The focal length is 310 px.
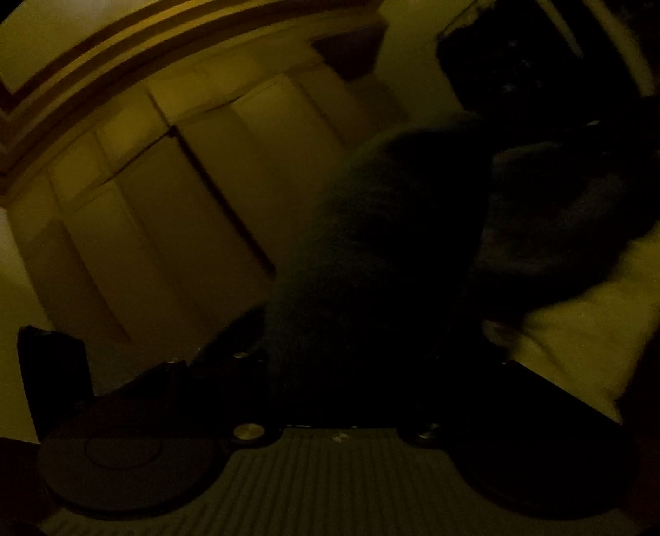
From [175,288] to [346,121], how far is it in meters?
1.474

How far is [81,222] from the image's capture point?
1.229 metres

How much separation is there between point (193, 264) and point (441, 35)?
2318 millimetres

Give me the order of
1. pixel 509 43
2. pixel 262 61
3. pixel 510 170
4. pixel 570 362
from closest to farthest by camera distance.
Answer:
1. pixel 570 362
2. pixel 510 170
3. pixel 509 43
4. pixel 262 61

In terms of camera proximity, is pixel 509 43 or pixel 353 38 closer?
pixel 509 43

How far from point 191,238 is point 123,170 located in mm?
594

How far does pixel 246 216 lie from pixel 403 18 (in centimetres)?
214.7

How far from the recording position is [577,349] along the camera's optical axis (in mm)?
301

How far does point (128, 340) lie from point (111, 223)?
0.624 m

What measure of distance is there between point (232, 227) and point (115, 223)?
2.193 feet

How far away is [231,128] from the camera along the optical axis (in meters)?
1.554

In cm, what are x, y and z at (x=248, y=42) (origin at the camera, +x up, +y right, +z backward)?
(160.5, -62.3, -161.7)

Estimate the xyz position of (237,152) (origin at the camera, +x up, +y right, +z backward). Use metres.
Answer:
(0.680, -0.562, -1.563)

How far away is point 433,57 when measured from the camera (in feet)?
6.407

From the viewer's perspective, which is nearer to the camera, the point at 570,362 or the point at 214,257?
the point at 570,362

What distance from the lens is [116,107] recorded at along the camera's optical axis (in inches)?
51.39

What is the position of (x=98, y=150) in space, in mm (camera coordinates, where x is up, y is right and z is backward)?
(717, -1385, -1272)

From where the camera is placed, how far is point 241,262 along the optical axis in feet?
5.056

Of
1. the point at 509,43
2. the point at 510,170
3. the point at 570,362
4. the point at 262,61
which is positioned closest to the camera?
the point at 570,362

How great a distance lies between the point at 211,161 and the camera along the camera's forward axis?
1.506m

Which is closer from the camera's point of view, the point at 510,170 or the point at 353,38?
the point at 510,170

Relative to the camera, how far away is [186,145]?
147.6 centimetres

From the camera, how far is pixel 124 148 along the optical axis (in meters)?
1.330
